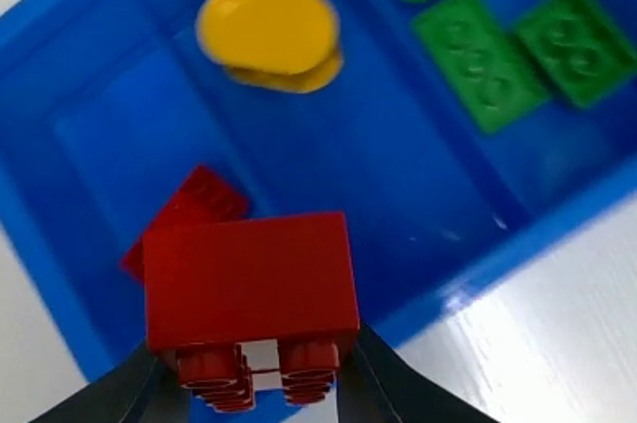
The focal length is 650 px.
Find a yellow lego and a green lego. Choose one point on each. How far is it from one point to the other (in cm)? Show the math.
Yellow lego: pixel (271, 33), depth ≈ 28.9 cm
Green lego: pixel (570, 35), depth ≈ 27.8 cm
Offset across the image ≈ 13.0 cm
Depth offset = 28.9 - 27.8 = 1.1 cm
Straight-line distance = √(offset across the image² + depth offset²) = √(13.0² + 1.1²) = 13.0 cm
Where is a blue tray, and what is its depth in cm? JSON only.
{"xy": [86, 100], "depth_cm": 33.9}
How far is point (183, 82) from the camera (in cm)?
33.0
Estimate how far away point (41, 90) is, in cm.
31.4
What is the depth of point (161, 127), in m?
0.33
